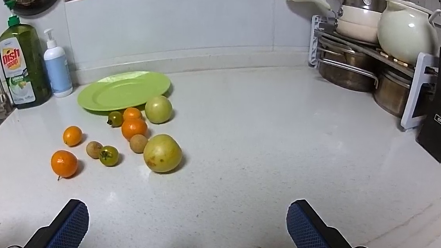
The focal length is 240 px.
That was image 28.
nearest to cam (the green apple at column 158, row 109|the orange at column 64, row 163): The orange
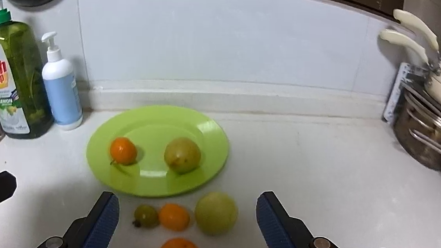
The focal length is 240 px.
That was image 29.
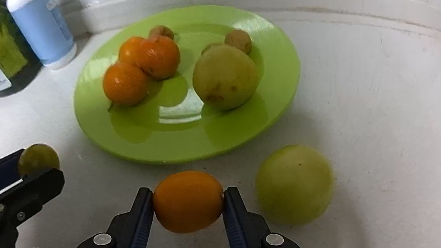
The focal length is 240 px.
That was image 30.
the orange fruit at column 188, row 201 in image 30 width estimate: 33 millimeters
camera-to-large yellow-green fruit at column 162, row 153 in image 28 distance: 301 millimeters
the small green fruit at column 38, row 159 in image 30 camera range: 123 millimeters
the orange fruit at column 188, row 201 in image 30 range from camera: 106 millimeters
